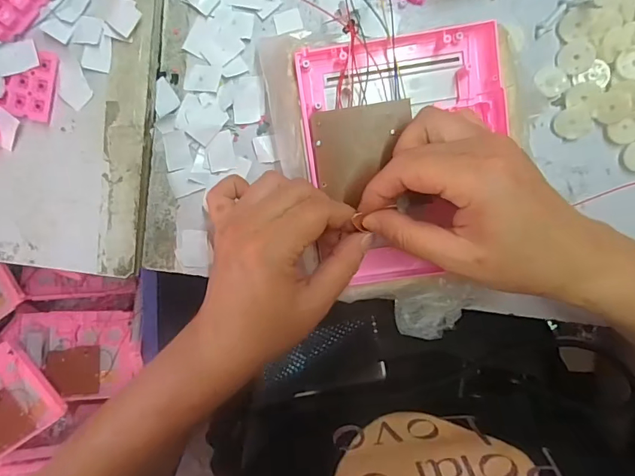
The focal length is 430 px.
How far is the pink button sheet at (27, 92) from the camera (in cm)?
32.0
